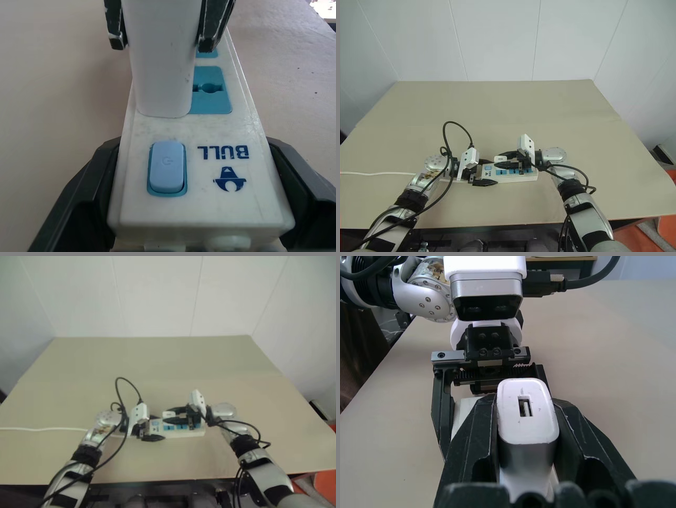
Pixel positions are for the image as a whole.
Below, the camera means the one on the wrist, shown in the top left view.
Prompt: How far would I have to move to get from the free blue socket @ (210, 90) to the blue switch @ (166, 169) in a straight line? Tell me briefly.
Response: ~5.1 centimeters

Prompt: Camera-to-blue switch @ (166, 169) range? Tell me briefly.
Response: Depth: 6.9 centimeters.

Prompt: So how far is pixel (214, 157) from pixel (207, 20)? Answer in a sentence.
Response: The distance is about 4.5 centimeters.

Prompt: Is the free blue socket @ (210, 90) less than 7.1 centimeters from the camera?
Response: No.

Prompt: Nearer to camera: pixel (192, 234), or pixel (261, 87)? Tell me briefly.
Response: Going with pixel (192, 234).

